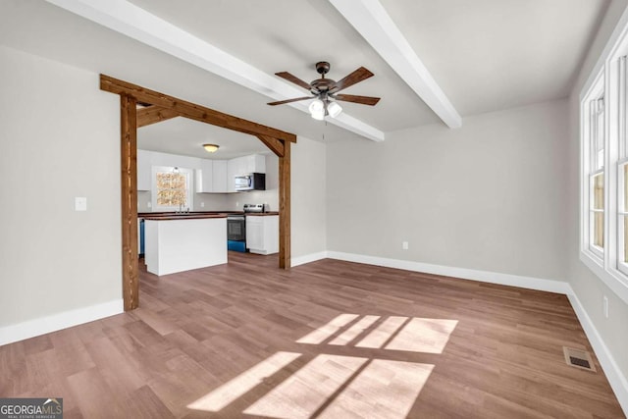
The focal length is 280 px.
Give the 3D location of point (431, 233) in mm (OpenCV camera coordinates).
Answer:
(1935, 389, 4562)

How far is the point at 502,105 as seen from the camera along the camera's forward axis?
370 centimetres

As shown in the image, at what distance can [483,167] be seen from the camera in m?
4.06

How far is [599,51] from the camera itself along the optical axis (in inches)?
82.4

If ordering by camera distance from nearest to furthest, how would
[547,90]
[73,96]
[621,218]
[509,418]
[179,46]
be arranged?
[509,418] < [621,218] < [179,46] < [73,96] < [547,90]

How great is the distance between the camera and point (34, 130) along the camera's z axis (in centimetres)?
240

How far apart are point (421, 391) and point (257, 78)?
288 cm

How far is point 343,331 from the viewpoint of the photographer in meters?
2.49

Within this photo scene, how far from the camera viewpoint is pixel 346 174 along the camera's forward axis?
18.4 ft

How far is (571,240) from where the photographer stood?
3.24 m

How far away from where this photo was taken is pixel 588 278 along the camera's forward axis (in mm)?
2447

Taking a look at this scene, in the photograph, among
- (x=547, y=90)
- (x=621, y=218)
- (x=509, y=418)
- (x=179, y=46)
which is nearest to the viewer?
(x=509, y=418)

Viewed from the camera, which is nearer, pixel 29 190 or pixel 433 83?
pixel 29 190

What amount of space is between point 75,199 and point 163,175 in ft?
15.9

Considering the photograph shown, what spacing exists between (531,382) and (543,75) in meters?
2.87

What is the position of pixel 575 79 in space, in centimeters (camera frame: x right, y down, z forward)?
(277, -137, 293)

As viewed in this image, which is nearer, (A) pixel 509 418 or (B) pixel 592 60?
(A) pixel 509 418

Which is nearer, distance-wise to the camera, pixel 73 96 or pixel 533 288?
pixel 73 96

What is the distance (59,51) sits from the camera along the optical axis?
2.33 meters

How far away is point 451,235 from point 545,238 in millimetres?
1128

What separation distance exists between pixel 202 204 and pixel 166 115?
16.0 feet

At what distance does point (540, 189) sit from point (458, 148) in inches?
46.8

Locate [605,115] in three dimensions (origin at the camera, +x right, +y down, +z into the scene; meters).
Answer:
(1.98, -0.64, 1.88)
